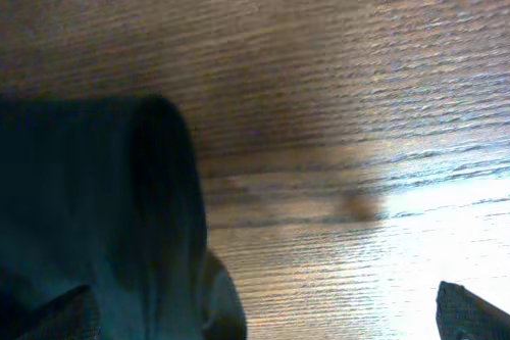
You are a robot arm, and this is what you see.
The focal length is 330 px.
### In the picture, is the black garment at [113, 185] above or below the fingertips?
above

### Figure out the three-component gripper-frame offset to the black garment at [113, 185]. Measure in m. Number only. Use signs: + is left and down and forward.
(+0.050, -0.023, +0.031)

